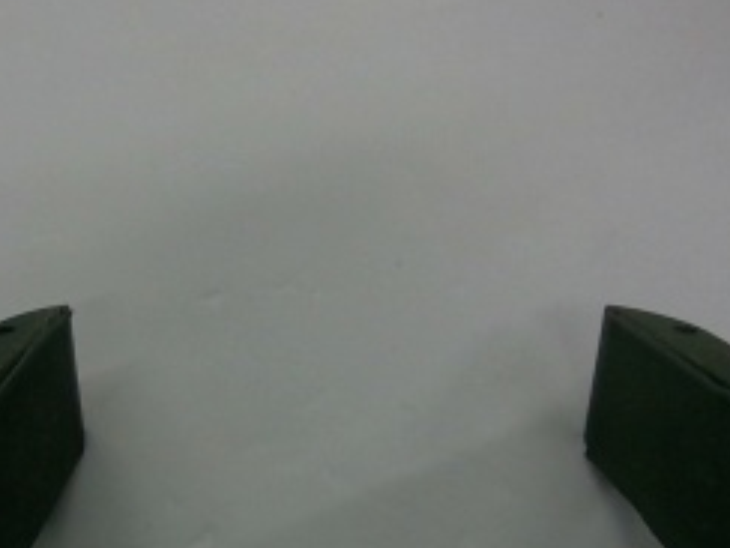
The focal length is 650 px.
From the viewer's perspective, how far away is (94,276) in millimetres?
109

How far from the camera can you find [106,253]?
113 millimetres

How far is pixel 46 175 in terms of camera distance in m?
0.120

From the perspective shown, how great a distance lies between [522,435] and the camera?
0.346 feet

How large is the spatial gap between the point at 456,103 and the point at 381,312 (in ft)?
0.183

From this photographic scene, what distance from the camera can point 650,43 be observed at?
16.4cm

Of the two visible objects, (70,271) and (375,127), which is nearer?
(70,271)

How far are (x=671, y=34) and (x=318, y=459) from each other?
5.33 inches

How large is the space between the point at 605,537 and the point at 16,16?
15.9cm

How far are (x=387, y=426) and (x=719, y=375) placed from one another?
4.8 cm

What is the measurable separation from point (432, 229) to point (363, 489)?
0.051 meters

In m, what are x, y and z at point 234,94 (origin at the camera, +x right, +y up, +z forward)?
(-0.028, 0.039, 0.138)

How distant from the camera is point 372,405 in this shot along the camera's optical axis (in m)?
0.104

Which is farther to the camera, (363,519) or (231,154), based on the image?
(231,154)

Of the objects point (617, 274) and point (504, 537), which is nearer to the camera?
point (504, 537)

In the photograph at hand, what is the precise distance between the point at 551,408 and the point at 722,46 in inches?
4.31

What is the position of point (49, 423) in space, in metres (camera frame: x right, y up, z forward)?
(-0.038, -0.018, 0.073)

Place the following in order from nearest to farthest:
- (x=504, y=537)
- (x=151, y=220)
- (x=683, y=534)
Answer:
(x=683, y=534) < (x=504, y=537) < (x=151, y=220)

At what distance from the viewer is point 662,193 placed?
5.42 inches

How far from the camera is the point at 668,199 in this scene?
137mm

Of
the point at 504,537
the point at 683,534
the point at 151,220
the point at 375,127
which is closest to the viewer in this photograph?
the point at 683,534

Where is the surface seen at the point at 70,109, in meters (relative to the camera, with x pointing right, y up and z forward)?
(-0.062, 0.035, 0.130)

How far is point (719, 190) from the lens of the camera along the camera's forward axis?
0.140 meters
